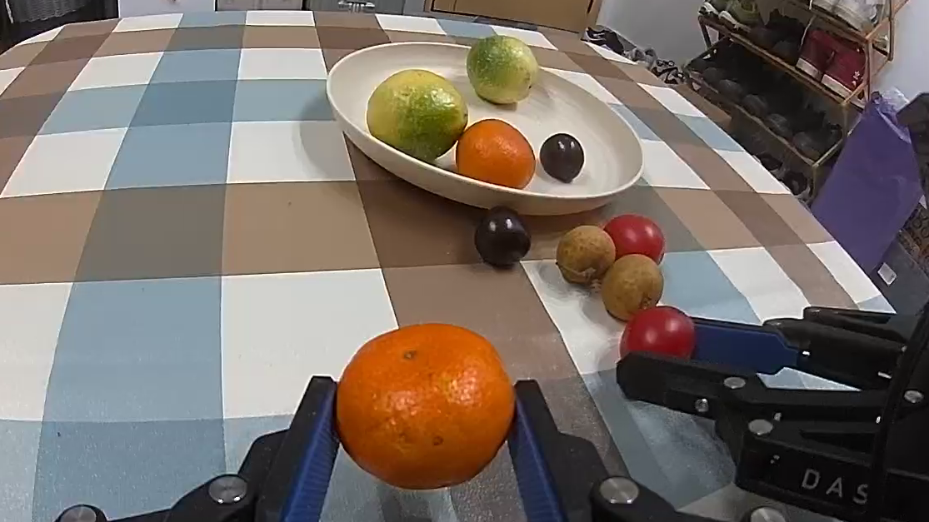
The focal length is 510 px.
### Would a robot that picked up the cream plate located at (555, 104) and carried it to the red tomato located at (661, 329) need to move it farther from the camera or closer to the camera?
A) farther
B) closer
B) closer

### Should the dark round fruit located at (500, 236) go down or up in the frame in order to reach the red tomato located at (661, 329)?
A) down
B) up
A) down

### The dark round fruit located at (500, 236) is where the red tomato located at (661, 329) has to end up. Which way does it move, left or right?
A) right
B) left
B) left

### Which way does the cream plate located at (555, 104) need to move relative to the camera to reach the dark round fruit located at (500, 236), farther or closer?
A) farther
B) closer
B) closer

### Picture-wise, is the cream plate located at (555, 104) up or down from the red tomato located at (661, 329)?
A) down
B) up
B) up

